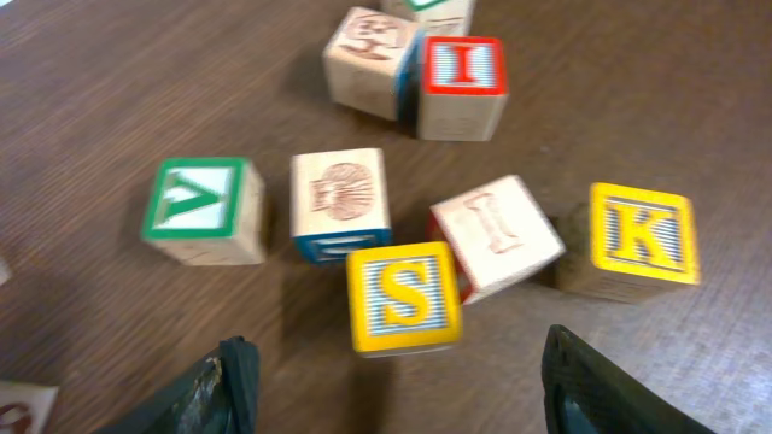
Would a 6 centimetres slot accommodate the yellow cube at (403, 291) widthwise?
yes
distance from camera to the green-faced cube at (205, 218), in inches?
The camera is 5.0 inches from the green-faced cube at (205, 218).
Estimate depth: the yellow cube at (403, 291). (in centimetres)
It's roughly 11.5 centimetres from the lens.
